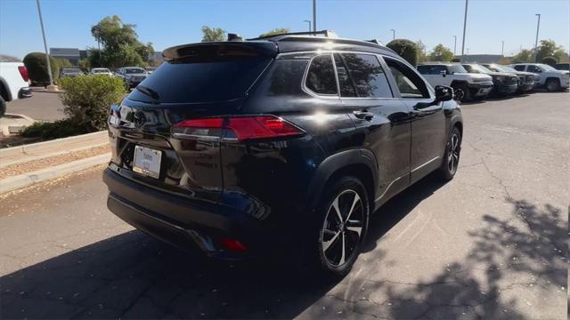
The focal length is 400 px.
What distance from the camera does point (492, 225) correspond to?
160 inches

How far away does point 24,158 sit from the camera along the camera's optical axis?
6234 mm

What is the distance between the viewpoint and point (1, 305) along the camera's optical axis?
283cm

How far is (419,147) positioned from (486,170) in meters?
2.50

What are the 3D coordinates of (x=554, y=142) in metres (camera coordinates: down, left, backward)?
(-0.35, -5.39, -8.09)

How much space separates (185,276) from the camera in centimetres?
314

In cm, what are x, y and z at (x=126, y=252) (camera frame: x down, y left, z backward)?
(81, 141, -358)

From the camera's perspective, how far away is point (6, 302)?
9.36 feet

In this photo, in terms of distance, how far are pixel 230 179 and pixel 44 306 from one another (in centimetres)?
165

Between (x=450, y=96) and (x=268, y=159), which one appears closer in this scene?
(x=268, y=159)

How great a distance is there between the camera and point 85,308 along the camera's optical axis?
2.74 metres

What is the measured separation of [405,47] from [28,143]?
23.7m

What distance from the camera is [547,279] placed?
3.04 metres

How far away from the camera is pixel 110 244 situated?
374 cm

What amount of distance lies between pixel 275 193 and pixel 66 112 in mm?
7319

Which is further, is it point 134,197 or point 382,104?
point 382,104

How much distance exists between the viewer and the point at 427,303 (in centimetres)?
276

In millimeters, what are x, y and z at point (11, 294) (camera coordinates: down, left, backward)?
(982, 1994, -2947)

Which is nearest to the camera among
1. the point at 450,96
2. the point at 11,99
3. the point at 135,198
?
the point at 135,198

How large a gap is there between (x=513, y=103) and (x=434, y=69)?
3434 mm

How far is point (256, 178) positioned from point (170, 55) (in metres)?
1.44

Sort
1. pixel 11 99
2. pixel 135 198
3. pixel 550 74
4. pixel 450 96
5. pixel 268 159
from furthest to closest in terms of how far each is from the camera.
pixel 550 74
pixel 11 99
pixel 450 96
pixel 135 198
pixel 268 159

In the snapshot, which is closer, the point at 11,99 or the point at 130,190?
the point at 130,190
